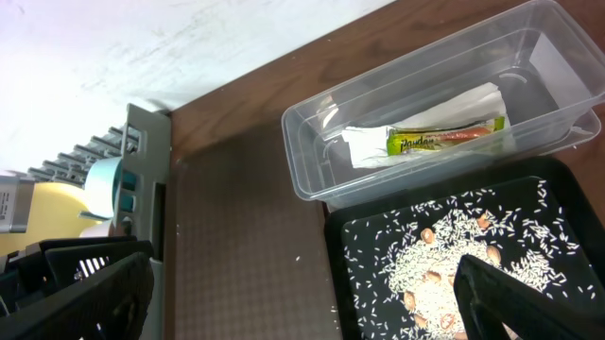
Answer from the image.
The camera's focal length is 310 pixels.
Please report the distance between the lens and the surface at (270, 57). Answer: 58.8 cm
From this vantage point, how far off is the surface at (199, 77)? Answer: 60.4 cm
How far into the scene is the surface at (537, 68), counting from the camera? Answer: 36.3 cm
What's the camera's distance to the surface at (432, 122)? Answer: 39.6 cm
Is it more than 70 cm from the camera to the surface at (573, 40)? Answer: no
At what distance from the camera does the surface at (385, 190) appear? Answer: 38.3 cm
